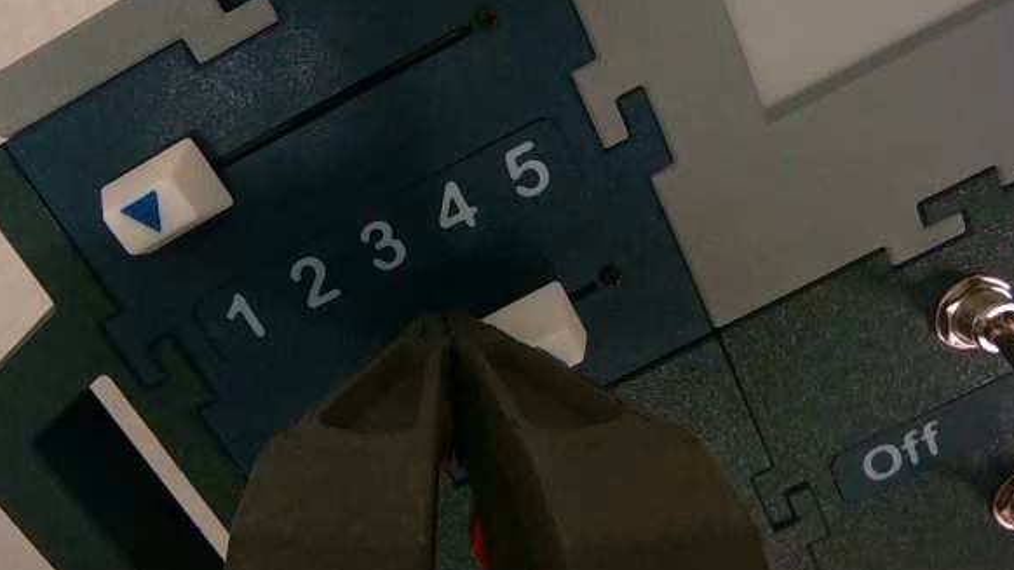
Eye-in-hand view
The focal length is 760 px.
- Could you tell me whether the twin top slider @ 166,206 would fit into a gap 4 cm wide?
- Yes.
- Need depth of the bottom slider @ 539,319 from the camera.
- That's 14.1 cm.
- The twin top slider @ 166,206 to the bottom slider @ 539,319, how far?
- Straight line: 7.0 cm.
